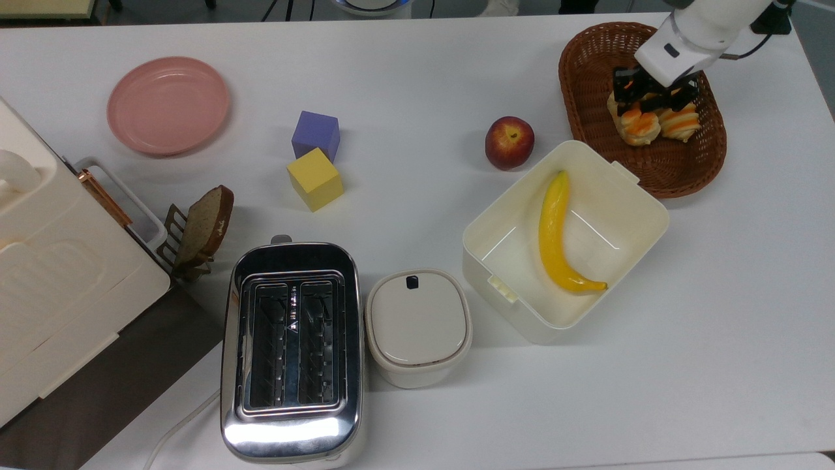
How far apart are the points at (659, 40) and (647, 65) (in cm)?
3.4
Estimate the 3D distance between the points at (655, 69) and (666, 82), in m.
0.02
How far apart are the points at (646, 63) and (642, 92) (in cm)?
12.9
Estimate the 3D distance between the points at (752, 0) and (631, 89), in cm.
26.7
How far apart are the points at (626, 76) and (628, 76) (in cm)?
0.3
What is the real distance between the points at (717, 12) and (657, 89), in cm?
20.0
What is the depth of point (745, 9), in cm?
67.8
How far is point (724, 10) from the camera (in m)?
0.69
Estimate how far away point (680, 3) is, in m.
0.72
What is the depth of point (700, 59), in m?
0.75
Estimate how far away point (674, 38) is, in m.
0.76
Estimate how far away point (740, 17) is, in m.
0.69
